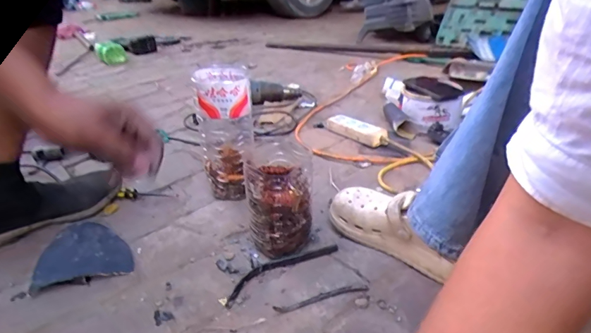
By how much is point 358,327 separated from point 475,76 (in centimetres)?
91.5

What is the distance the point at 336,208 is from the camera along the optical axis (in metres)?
0.658

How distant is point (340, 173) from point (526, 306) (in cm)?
60.8

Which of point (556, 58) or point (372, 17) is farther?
point (372, 17)

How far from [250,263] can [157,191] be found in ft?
0.953

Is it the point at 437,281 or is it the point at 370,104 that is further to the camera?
the point at 370,104

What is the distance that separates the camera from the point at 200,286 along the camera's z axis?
1.881 feet

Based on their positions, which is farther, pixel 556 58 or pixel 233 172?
pixel 233 172

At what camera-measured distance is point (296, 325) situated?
0.509m

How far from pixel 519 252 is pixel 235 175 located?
56.1cm

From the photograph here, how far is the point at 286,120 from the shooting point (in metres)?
1.080

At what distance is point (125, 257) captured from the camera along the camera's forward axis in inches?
24.67

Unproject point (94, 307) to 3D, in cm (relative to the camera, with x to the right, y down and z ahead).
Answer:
(-27.9, 19.5, 55.1)

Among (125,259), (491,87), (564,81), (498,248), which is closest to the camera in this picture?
(564,81)

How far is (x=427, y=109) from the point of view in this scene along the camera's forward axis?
956mm

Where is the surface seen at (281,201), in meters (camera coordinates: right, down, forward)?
(-0.021, 0.050, 0.575)

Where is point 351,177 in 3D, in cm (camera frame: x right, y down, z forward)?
(11.7, 2.3, 83.0)

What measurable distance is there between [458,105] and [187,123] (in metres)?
0.697

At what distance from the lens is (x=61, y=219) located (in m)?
0.726

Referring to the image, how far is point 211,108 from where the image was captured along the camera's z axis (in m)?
0.679

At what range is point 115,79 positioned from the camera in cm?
175.7

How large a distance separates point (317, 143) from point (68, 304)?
595mm

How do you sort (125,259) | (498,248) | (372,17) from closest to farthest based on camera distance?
(498,248), (125,259), (372,17)
